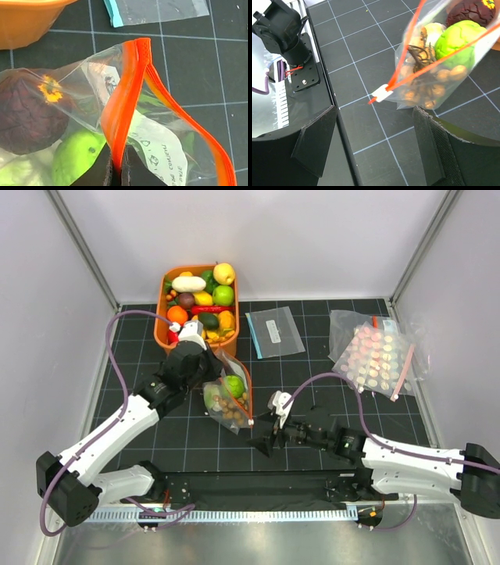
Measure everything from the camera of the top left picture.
Question: How far off is the spot at pixel x=241, y=130 from whoever took this picture?
Answer: Estimated at 482 millimetres.

Question: How far off is the spot at pixel x=171, y=60 from whoever took this picture?
Answer: Depth: 448 millimetres.

Question: From the camera's point of view, is the spot at pixel x=3, y=3 or the spot at pixel x=201, y=71 farther away?
Answer: The spot at pixel x=201, y=71 is further.

Question: Distance from the spot at pixel x=174, y=44 to the spot at pixel x=180, y=33?
Answer: Around 22 millimetres, point to point.

Question: please estimate depth for the spot at pixel x=195, y=9
Answer: It's about 486 millimetres away.

Question: What depth does the camera see the spot at pixel x=180, y=33 at?
Answer: About 465 millimetres from the camera.

Question: Please tell me the depth of the spot at pixel x=174, y=44 as seen from the camera.
Answer: 456 millimetres from the camera.

Question: So how far is the spot at pixel x=3, y=3 from the spot at pixel x=201, y=71?
Answer: Just about 342 millimetres.

